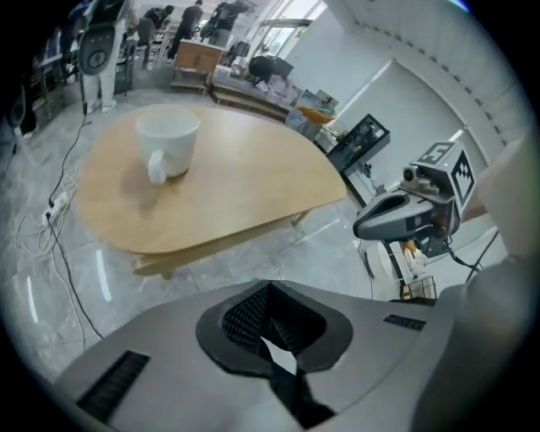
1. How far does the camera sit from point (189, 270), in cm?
58.1 centimeters from the camera.
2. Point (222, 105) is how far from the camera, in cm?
That's 168.0 centimeters.
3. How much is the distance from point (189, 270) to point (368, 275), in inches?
It's about 67.6 inches.
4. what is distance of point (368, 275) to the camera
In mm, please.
Looks like 1178 millimeters.
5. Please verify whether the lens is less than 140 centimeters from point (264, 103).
no
